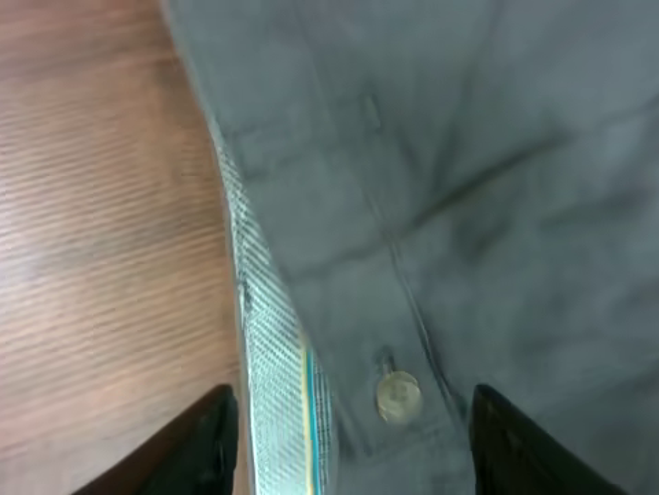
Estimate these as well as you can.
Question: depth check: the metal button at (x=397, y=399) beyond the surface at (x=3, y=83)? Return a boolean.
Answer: True

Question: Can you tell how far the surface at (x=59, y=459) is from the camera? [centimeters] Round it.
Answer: About 14cm.

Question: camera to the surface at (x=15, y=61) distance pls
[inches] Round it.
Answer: About 5in.

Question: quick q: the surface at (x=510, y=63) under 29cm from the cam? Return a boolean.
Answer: True

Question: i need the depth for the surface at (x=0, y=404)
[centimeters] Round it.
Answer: About 14cm.

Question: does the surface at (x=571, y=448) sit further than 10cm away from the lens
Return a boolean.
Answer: True

